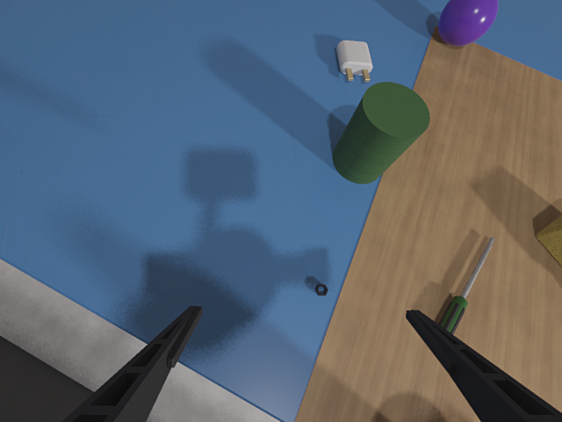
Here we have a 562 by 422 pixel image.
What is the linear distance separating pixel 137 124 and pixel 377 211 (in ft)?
0.864

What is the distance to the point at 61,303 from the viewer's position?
0.747 m

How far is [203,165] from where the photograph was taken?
0.855ft

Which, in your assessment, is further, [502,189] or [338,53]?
[338,53]

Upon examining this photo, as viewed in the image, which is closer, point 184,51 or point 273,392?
point 273,392

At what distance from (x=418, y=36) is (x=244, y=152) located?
0.330 m

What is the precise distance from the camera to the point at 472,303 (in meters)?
0.244

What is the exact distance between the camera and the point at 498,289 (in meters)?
0.252

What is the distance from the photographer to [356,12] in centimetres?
38.4

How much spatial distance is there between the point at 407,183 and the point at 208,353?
25.5 centimetres

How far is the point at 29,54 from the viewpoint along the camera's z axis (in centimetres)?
28.2

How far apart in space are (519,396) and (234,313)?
0.180 metres

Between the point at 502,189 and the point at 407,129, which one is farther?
the point at 502,189

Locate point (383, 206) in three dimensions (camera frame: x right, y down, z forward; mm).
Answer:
(106, -5, 269)

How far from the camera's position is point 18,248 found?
21.2 cm

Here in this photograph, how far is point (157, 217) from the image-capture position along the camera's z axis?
0.774 feet

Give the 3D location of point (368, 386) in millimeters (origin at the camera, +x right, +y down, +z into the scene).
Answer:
(70, 140, 208)

